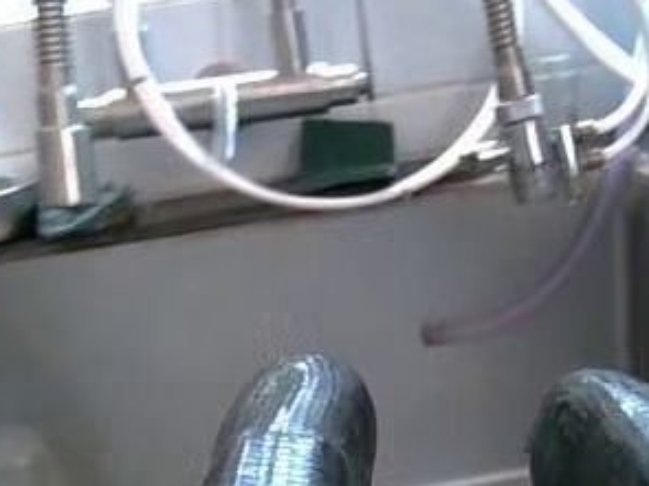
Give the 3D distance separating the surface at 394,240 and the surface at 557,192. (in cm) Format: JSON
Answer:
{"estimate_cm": 14.4}
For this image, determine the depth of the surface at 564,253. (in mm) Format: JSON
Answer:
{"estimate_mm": 573}
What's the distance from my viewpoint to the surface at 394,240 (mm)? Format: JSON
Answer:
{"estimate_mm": 568}
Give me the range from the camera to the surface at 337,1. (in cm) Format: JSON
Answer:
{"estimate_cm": 56.8}
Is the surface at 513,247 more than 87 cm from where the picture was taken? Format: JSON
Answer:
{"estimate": false}
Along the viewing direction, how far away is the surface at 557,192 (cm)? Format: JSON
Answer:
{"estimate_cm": 44.7}
